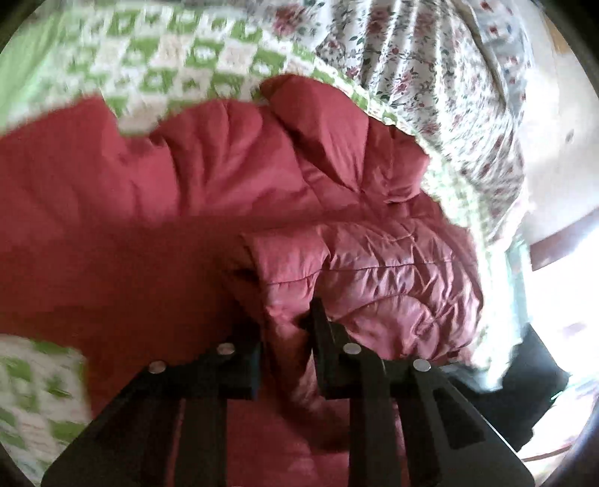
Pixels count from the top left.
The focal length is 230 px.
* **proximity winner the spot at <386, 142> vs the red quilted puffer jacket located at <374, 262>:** the red quilted puffer jacket located at <374, 262>
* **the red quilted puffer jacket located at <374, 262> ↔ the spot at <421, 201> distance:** 223 mm
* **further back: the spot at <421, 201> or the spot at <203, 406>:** the spot at <421, 201>
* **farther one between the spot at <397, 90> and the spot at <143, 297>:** the spot at <397, 90>
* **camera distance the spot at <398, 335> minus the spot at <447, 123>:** -209 mm
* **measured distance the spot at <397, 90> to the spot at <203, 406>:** 463 mm
